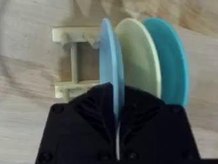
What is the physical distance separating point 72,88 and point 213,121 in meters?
0.230

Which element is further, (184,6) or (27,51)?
(184,6)

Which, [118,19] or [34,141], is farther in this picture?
[34,141]

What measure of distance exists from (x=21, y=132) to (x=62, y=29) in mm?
144

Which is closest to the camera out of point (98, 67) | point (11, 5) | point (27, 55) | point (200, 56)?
point (11, 5)

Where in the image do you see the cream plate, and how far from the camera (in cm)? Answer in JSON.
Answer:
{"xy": [140, 57], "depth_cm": 21.7}

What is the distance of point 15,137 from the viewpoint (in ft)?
1.021

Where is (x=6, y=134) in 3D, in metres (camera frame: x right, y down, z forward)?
(-0.130, 0.067, 0.307)

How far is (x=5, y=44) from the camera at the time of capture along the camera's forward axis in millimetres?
272

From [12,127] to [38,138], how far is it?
0.119 ft

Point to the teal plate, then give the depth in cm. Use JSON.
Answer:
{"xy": [171, 57], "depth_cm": 21.0}

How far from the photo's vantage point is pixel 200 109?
0.359 meters

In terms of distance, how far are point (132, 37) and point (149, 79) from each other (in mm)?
45

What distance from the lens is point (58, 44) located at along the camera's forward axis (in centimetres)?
28.4

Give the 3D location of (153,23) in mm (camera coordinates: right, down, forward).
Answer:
(45, -58, 233)

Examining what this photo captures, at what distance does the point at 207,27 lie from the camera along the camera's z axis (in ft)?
1.042

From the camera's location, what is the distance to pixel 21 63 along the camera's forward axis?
0.925ft

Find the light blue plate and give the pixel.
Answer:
(111,57)

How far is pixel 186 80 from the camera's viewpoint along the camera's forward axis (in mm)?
200

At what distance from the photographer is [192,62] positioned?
330 mm

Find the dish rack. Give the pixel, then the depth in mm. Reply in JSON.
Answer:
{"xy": [73, 63], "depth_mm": 286}
